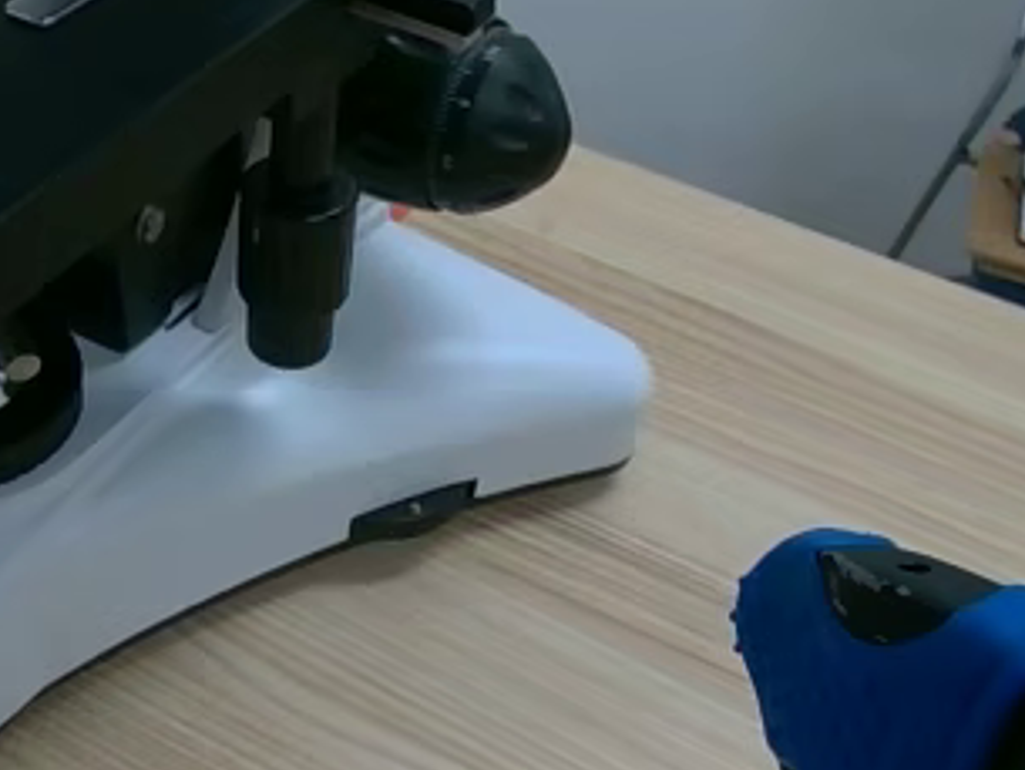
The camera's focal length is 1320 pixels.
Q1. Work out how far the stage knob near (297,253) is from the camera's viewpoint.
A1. Around 298 mm.

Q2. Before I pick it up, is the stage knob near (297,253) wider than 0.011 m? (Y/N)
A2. Y

